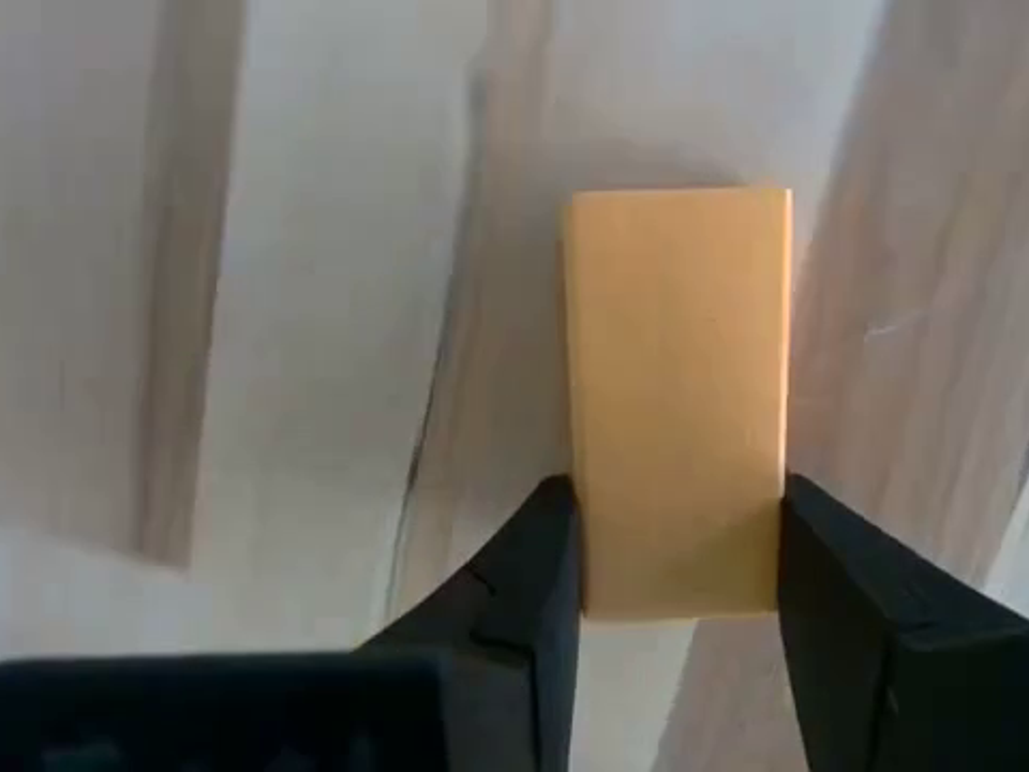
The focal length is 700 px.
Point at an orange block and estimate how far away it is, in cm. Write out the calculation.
Pixel: (678, 254)
Opposite edges: (677, 191), (677, 616)
Apparent size = 616 - 191 = 425 px
True size ≈ 5.7 cm
Depth = focal length · true size / apparent size = 700 · 5.7 / 425 = 9.4 cm
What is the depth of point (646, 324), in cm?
9.1
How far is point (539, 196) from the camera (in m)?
0.106
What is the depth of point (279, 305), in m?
0.111
